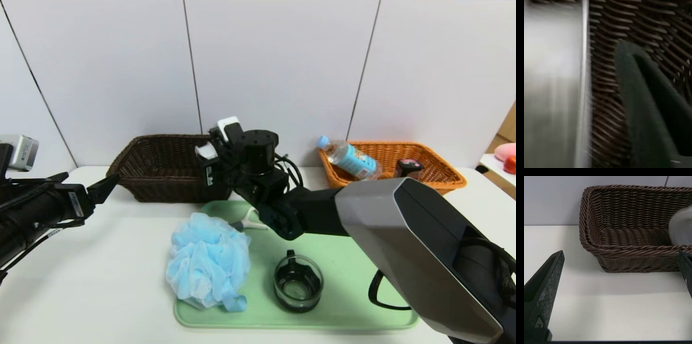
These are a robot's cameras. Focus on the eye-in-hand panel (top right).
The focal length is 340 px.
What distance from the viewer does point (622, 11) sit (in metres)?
0.26

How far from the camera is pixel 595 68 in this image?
11.84 inches

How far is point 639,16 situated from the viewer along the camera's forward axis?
255mm

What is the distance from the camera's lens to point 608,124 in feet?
0.96

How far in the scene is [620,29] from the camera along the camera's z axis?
26.6cm

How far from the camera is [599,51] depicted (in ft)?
0.95
